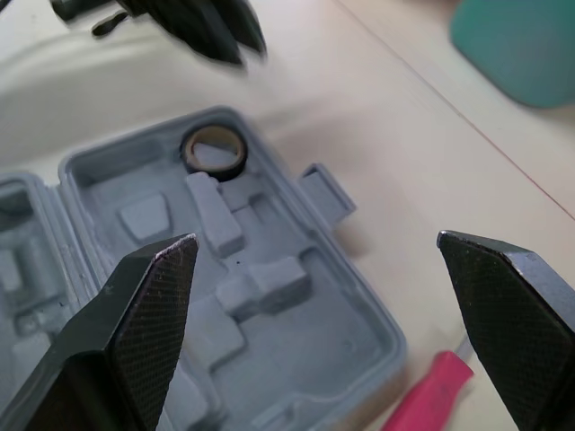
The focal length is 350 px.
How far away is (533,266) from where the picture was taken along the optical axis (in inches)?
2.72

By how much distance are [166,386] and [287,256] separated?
0.129 meters

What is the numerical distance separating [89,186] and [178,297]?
0.165 m

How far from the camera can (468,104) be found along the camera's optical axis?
319mm

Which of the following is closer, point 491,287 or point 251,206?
point 491,287

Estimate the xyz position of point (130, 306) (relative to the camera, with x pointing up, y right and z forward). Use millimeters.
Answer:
(-16, -28, 62)

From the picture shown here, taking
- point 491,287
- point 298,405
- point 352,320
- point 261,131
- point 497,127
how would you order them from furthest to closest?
point 497,127 > point 261,131 > point 352,320 > point 298,405 > point 491,287

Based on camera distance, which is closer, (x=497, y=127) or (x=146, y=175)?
(x=146, y=175)

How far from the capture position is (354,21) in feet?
1.204

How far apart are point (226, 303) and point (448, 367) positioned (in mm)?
117

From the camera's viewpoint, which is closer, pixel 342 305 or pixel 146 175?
pixel 342 305

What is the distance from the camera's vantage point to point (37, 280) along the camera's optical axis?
0.179 metres

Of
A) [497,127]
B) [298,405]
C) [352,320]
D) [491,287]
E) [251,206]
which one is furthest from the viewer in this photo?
[497,127]

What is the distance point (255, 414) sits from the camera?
0.162 metres

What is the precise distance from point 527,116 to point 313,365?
0.306 metres

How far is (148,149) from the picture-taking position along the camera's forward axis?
231 mm

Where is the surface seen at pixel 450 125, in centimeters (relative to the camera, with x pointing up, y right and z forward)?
(8.0, 13.9, 30.0)

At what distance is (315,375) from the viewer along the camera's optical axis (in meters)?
0.174

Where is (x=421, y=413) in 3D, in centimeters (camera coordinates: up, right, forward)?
(-9.1, 6.2, 16.2)

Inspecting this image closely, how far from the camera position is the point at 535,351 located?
0.206ft

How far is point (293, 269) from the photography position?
0.644 ft

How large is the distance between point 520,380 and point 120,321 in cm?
7.5

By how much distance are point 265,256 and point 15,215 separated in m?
0.144
